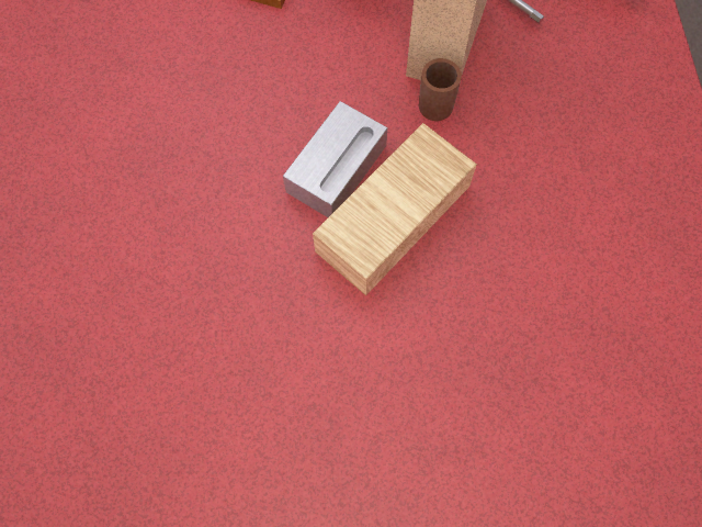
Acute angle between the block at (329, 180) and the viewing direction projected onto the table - 34 degrees
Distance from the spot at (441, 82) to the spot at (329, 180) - 5.2 inches
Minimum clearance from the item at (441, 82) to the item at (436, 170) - 1.1 inches
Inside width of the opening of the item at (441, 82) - 1.0 inches
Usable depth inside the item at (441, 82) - 1.5 inches
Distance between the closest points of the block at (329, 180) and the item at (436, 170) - 0.3 inches
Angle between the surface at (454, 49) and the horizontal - 90 degrees
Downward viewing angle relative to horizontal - 70 degrees
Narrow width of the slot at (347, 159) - 0.5 inches
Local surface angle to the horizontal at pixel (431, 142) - 0 degrees
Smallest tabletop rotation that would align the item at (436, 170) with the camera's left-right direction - 48 degrees
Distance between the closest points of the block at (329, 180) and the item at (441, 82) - 1.6 inches
